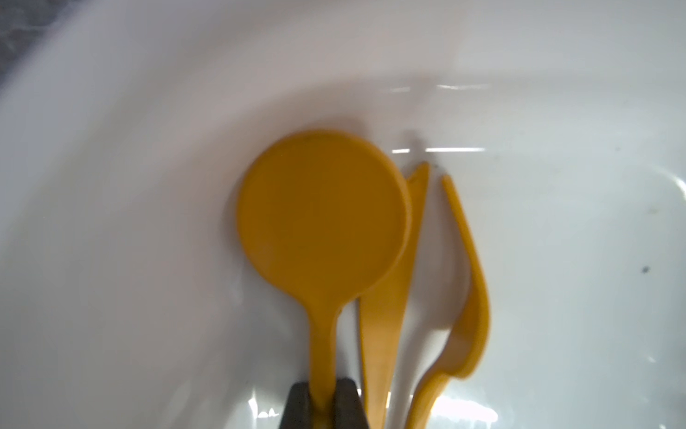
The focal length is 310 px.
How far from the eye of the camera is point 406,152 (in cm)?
8.2

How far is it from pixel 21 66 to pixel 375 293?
0.11 metres

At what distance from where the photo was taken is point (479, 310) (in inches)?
3.64

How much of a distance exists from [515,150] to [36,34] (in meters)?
0.13

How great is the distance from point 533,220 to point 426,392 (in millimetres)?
56

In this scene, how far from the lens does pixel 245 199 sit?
0.07m

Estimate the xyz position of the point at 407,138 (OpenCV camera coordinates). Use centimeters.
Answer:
(1.6, -1.8, 8.1)

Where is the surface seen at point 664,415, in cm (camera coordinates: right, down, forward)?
(9.6, 5.7, 10.1)

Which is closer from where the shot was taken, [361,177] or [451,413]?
[361,177]

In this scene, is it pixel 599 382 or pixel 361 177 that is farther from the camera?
pixel 599 382

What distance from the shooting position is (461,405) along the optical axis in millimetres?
102

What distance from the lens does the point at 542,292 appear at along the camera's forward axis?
95mm

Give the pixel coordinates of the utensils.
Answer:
(323, 219)

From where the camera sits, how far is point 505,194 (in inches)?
3.46

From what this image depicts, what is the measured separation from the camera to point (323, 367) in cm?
8.4

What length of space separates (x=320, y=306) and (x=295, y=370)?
26 millimetres

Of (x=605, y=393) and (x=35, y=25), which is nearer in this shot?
(x=35, y=25)

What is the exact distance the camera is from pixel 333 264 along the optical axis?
79 mm
